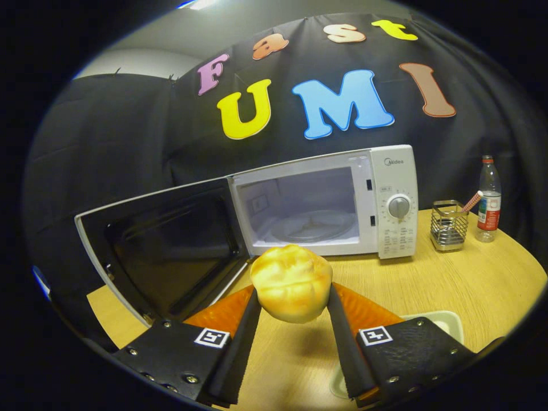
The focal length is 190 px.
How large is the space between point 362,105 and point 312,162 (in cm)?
44.7

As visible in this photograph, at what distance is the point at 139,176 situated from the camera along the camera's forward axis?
2.712 feet

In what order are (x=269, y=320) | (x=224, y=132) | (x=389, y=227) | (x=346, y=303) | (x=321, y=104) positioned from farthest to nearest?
(x=224, y=132) > (x=321, y=104) > (x=389, y=227) > (x=269, y=320) > (x=346, y=303)

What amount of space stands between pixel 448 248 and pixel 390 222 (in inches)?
6.49

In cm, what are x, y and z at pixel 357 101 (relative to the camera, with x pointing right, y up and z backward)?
(27.6, 42.3, -50.6)

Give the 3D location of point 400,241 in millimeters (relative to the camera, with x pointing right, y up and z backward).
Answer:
(221, -72, -269)

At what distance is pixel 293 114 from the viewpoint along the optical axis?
2.085 ft

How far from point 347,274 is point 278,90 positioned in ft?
2.56

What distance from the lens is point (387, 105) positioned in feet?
1.49

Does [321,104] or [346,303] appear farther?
[321,104]

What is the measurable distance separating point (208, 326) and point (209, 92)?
110.3 cm

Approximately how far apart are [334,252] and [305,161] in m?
0.20

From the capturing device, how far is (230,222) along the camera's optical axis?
15.07 inches

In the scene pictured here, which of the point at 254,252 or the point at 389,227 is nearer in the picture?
the point at 389,227

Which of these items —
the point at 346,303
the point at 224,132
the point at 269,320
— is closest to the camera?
the point at 346,303

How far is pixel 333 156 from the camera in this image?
277 mm

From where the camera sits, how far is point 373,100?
1.563 feet

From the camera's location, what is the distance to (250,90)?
2.270ft

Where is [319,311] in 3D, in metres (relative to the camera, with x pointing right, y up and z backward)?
(0.030, -0.086, -0.109)

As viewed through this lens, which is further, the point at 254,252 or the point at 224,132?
the point at 224,132

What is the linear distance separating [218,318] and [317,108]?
71.9 cm

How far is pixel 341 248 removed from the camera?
1.048ft

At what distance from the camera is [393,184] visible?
24.7 cm
